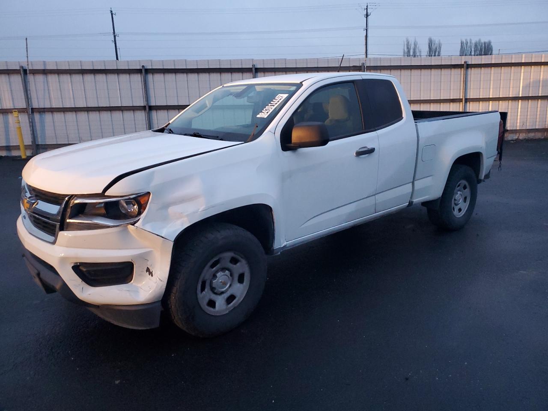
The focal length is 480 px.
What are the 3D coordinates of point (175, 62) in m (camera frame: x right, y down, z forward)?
(-2.67, -3.87, 13.05)

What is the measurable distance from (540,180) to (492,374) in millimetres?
7055

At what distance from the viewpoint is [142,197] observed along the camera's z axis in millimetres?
3014

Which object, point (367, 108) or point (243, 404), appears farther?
point (367, 108)

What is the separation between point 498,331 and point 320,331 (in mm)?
1334

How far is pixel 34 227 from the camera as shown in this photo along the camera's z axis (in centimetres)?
344

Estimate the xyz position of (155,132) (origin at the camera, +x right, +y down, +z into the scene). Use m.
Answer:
(-1.15, -0.71, 4.68)

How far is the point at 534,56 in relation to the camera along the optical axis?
14203mm

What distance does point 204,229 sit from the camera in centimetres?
339

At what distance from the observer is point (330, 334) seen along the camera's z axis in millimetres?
3652

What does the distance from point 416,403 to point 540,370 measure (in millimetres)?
943

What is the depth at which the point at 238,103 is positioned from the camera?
4.54m

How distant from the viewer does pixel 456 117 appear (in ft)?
18.2

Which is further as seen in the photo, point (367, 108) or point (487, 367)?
point (367, 108)

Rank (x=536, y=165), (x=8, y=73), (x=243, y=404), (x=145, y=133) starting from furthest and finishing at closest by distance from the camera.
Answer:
(x=8, y=73) → (x=536, y=165) → (x=145, y=133) → (x=243, y=404)

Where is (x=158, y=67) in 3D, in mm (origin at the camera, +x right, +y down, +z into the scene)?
(-3119, -3730, 12984)

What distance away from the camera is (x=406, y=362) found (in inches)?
128

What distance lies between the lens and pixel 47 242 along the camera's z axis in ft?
10.6

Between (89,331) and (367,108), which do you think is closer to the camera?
(89,331)

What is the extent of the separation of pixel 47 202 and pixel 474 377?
304 centimetres

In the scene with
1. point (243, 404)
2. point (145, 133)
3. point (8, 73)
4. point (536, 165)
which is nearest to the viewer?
point (243, 404)

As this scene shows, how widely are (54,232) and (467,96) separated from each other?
13637 millimetres

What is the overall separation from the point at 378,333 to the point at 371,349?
236mm
